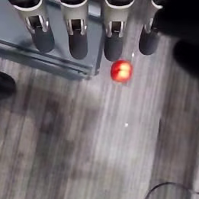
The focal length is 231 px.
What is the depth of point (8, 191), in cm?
55.9
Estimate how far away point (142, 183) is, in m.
0.690
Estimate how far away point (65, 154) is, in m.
0.608
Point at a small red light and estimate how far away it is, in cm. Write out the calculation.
Location: (119, 71)
Opposite edges: (119, 82), (123, 59)
Size in pixels = sqrt((123 - 119)^2 + (82 - 59)^2) = 23 px
True size ≈ 6.3 cm
Distance from the camera = focal length * true size / size in pixels = 231 * 6.3 / 23 = 63.3 cm
